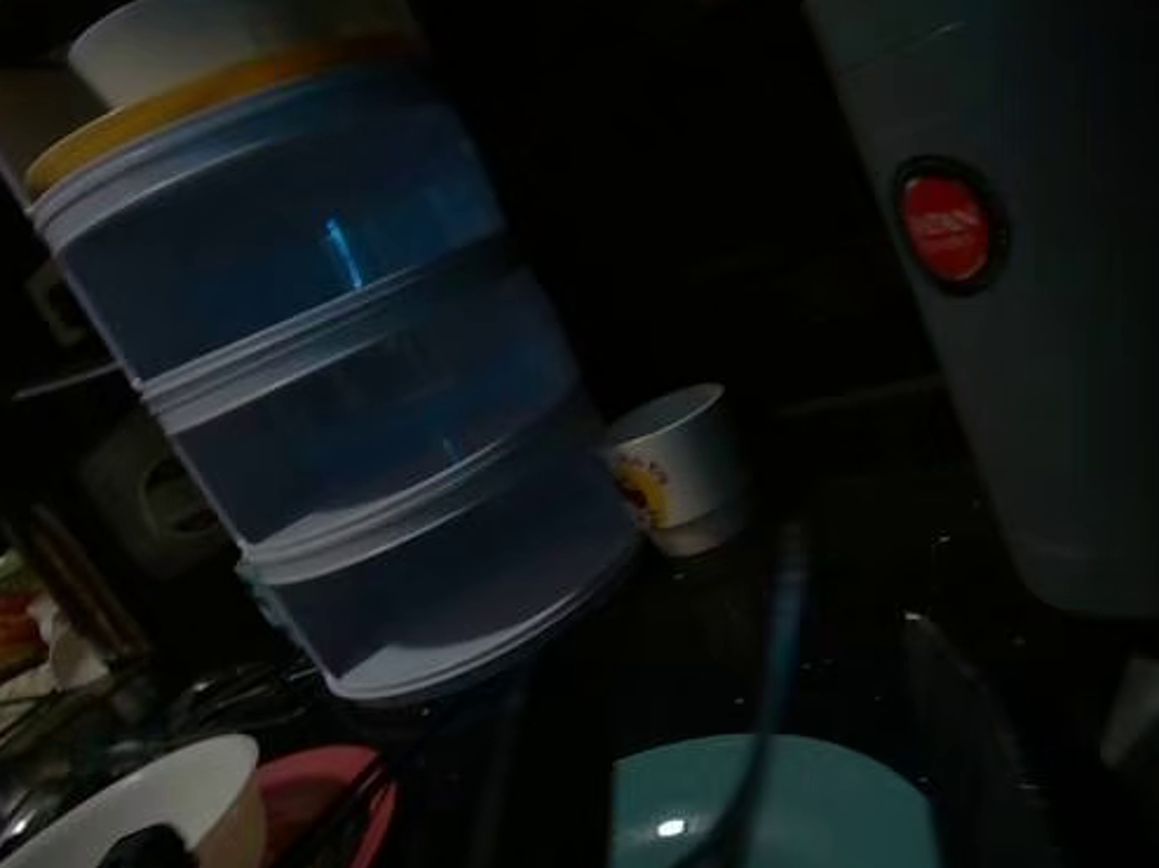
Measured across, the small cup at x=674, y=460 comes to 6.9 cm.
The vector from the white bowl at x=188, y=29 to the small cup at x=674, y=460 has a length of 30.7 cm.
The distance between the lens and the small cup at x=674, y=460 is 53.5 cm.
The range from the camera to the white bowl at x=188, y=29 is 42.1 cm.
